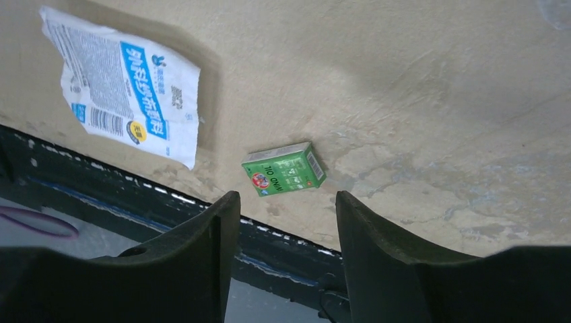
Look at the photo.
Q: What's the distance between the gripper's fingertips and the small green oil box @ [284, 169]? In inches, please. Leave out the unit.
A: 2.8
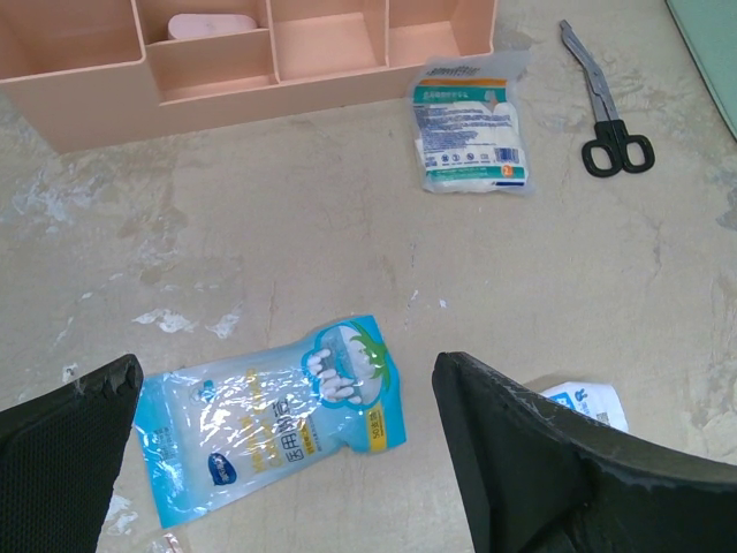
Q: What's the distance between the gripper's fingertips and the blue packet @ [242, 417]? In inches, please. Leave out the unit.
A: 7.3
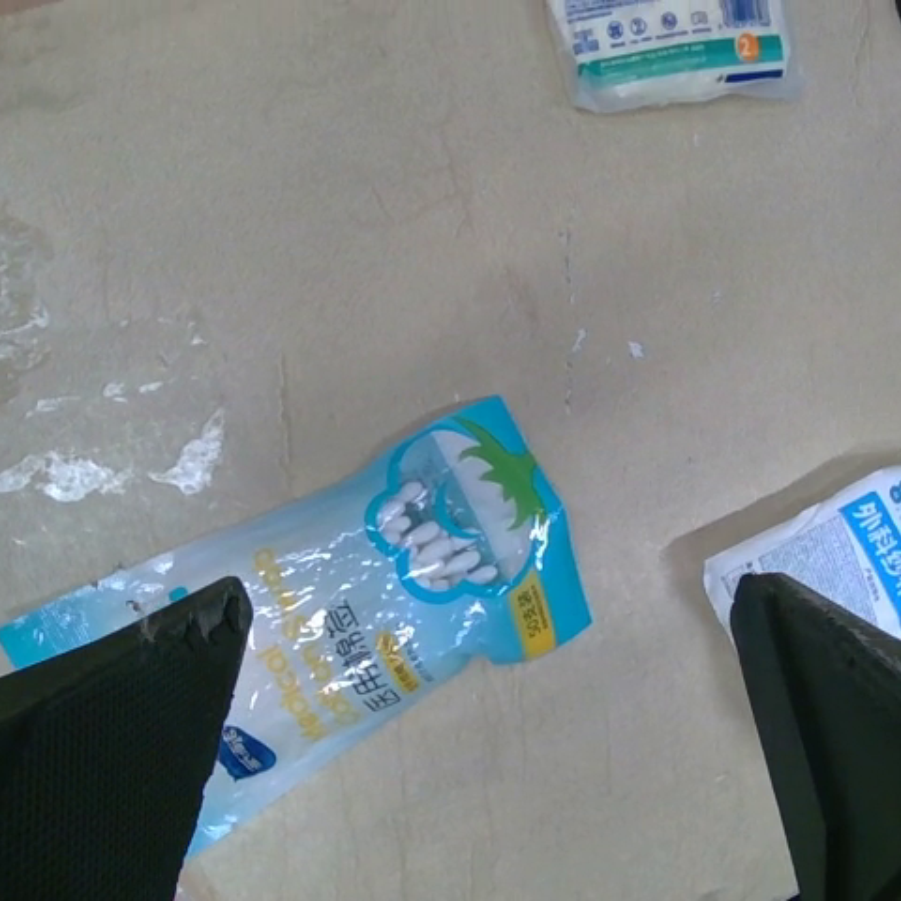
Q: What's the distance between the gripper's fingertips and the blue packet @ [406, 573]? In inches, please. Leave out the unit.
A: 4.7
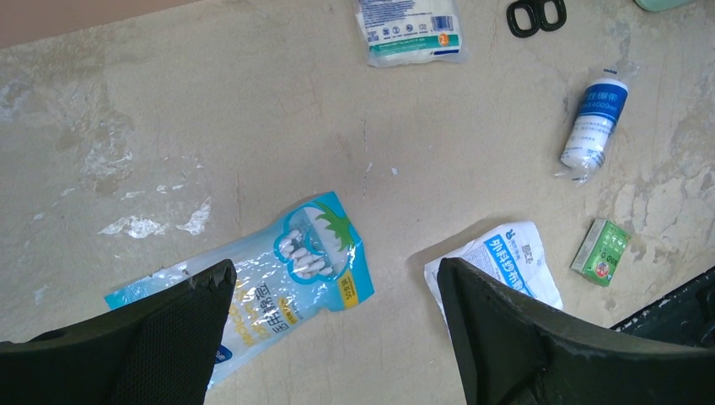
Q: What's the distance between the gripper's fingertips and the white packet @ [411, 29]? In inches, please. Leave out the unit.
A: 8.5
